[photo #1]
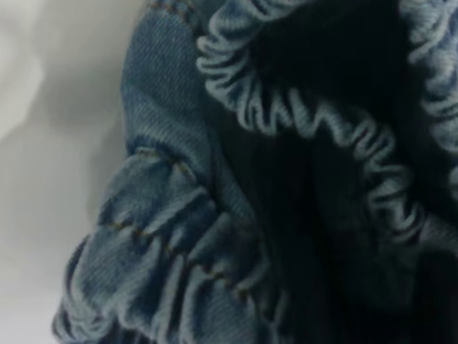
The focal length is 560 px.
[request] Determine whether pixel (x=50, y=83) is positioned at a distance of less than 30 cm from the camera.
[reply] Yes.
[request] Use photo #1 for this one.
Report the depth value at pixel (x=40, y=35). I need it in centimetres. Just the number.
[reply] 18.0
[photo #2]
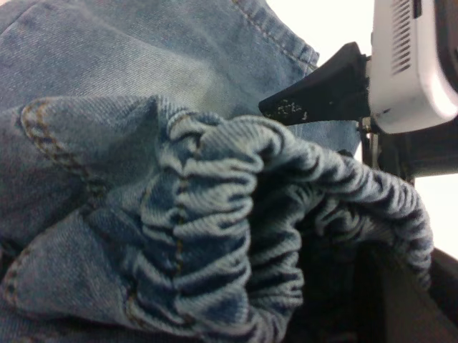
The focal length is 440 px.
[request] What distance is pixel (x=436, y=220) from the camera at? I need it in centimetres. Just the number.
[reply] 42.8
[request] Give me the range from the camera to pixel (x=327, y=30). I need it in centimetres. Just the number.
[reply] 40.2
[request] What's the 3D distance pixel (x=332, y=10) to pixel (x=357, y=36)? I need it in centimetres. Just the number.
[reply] 3.5
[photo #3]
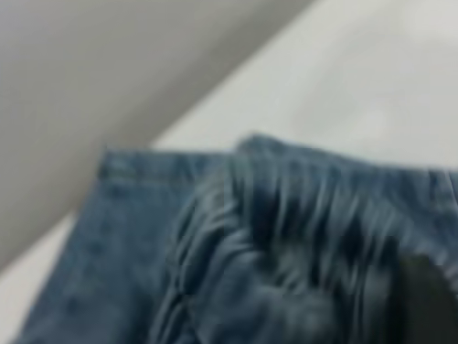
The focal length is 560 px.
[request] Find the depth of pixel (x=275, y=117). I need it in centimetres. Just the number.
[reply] 32.4
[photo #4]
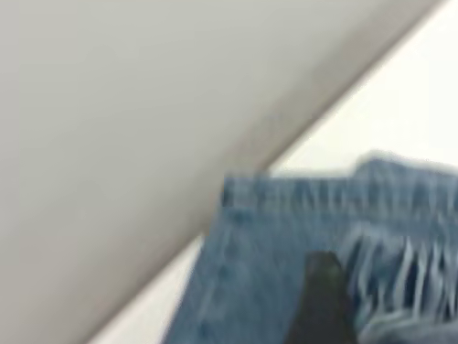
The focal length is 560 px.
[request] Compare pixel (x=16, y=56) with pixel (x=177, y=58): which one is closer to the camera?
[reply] pixel (x=16, y=56)
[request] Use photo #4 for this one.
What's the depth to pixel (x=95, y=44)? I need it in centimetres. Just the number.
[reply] 32.1
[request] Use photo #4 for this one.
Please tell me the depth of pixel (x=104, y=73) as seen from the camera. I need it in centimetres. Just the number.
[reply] 33.4
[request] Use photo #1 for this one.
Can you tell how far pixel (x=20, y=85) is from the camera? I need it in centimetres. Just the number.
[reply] 17.7
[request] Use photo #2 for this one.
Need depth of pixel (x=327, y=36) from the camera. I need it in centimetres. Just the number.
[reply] 40.1
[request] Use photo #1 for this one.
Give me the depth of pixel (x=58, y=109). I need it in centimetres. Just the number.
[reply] 18.2
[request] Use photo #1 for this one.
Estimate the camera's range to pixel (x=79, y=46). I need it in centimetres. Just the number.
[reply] 18.5
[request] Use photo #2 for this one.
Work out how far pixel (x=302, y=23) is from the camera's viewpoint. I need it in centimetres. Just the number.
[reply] 38.8
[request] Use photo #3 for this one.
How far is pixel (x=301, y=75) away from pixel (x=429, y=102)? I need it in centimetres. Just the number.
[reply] 7.8
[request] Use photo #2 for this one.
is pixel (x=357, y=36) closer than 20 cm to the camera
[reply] No.
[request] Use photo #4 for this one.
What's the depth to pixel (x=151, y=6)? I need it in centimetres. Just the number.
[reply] 33.2
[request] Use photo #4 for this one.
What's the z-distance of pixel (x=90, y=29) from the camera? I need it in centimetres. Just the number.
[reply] 31.5
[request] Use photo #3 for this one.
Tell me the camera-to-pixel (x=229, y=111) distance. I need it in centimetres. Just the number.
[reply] 33.4
